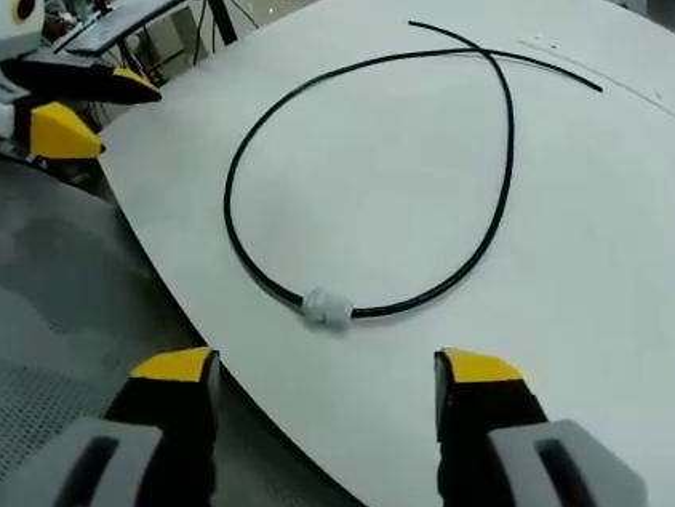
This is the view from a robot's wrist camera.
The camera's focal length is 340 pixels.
<question>If I'm looking through this camera, how far away is the gland near 327,307, in cm?</question>
<answer>21.8</answer>
<question>Could you figure out which of pixel 256,91 and pixel 189,207 is farther away?</question>
<answer>pixel 256,91</answer>
<question>In this picture, how far from the camera is pixel 192,69, in cm?</question>
<answer>49.7</answer>
